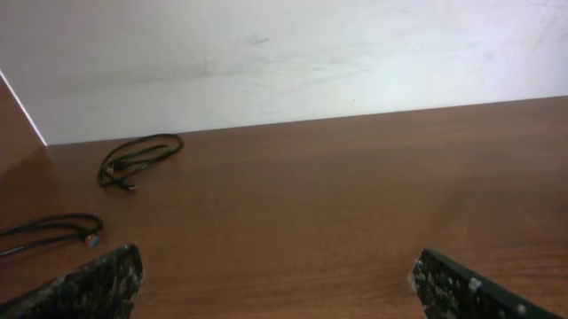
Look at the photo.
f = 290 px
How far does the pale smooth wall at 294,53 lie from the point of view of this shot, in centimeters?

56.2 cm

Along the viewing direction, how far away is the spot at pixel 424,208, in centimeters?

35.5 cm

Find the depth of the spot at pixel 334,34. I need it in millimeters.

544 mm

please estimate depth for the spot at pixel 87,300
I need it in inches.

2.7 in

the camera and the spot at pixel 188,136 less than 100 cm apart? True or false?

true

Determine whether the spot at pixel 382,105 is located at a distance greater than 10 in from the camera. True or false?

true

